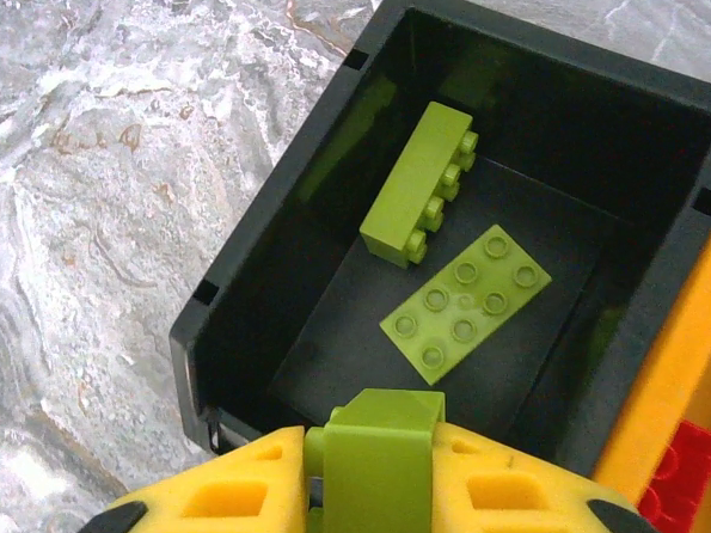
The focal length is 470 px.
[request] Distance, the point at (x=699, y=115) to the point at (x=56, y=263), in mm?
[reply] Close to 287mm.
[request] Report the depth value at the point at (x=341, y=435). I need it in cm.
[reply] The point at (x=341, y=435) sits about 7.5cm away.
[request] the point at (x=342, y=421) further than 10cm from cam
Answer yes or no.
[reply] No.
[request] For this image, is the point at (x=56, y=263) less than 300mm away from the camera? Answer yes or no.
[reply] Yes.
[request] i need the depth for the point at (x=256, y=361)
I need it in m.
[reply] Around 0.186m.
